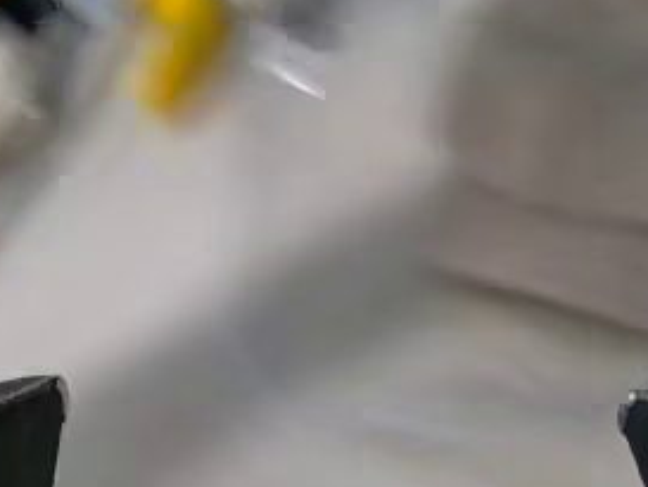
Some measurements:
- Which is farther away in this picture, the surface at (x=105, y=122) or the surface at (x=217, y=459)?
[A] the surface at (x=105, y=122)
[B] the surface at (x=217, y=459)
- A
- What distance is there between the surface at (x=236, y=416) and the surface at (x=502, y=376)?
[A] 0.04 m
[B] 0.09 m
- B
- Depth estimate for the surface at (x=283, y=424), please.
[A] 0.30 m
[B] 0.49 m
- A
